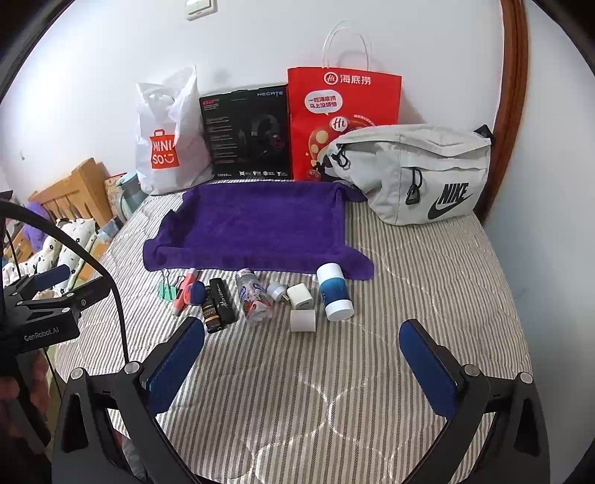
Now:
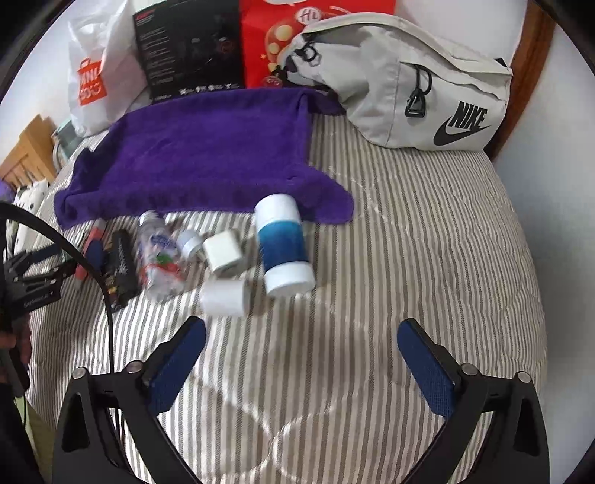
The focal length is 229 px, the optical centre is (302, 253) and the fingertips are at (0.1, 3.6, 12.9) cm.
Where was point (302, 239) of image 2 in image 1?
[346, 288]
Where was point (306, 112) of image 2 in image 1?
[341, 204]
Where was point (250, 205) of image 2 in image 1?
[312, 269]
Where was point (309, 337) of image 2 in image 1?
[351, 343]
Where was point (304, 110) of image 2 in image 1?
[339, 203]
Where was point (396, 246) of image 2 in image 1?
[401, 291]
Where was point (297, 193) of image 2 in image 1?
[340, 262]
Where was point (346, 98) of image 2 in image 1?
[367, 192]
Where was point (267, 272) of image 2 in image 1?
[326, 306]
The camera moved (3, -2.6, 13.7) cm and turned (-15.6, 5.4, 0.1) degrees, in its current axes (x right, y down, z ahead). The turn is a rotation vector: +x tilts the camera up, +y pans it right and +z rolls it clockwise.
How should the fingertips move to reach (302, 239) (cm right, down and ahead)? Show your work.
Match in image 1: (346, 288)
Lens distortion: small
Corrected for the turn = (346, 288) rotated by (15.6, -5.4, -0.1) degrees = (324, 225)
Parallax in x = 324 - 302 = 22 px
Pixels from centre = 324 - 302 = 22 px
Depth = (focal length × move right - pixels from centre × move ahead) / parallax = (229 × 3 - 22 × 13.7) / 22 = (687 - 301.4) / 22 = 385.6 / 22 = 17.5 cm
Right of the camera = (x - centre x) × depth / focal length = (302 - 302) × 17.5 / 229 = 0.0 cm
Down from the camera = (y - centre y) × depth / focal length = (239 - 253) × 17.5 / 229 = -1.1 cm
Offset = (right, down, depth) - fingertips = (0.0, -1.1, 17.5) - (0.1, 3.6, 12.9) = (-0.1, -4.7, 4.6) cm
Between the fingers? no
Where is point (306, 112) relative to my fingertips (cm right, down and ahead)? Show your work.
Match in image 1: (341, 204)
Lens distortion: too large to triangulate
Depth by eye ≈ 24.3 cm
Right of the camera ≈ 0.5 cm
Down from the camera ≈ -17.3 cm
Offset = (right, down, depth) - fingertips = (0.5, -17.3, 24.3) - (0.1, 3.6, 12.9) = (0.4, -20.9, 11.4) cm
Between the fingers? no
